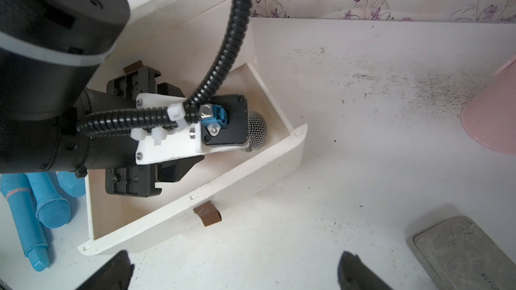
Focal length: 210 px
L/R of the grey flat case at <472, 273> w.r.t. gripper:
right
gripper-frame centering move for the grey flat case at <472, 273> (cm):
right: 26.0, down: 12.8
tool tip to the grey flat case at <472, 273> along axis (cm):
8.3
